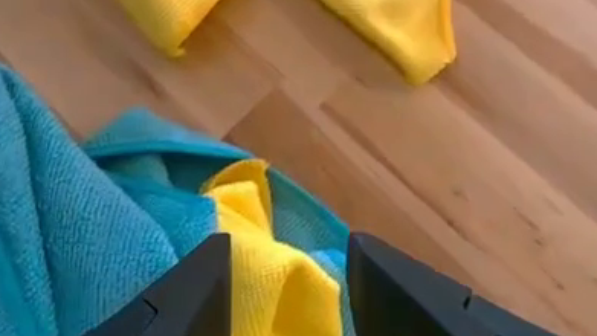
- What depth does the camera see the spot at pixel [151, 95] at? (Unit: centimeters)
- About 23.1 cm.
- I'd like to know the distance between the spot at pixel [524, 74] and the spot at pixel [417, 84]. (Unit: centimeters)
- About 5.2 cm, straight-line.
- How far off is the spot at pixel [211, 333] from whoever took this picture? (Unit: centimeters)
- I'd say 7.5 cm.
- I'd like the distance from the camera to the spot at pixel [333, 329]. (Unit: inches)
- The depth is 7.2 in.
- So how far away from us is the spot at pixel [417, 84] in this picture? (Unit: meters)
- About 0.240 m from the camera.
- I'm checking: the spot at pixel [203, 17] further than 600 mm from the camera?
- no
